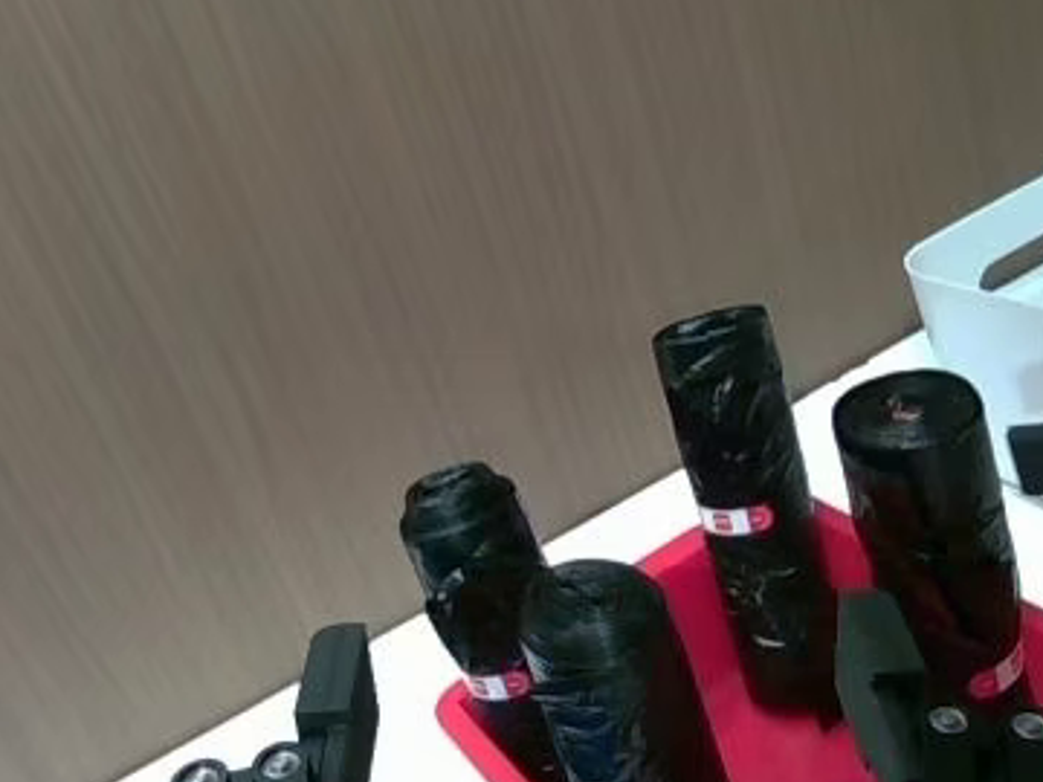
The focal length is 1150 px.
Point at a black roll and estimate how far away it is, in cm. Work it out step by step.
Pixel: (615, 684)
Edges: (557, 755), (700, 706)
Apparent size = √((700 - 557)² + (755 - 706)²) = 151 px
Physical size ≈ 4.0 cm
Distance = focal length · physical size / apparent size = 1150 · 4.0 / 151 = 30.5 cm
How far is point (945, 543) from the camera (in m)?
0.334
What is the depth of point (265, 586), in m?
0.569
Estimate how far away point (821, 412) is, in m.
0.684
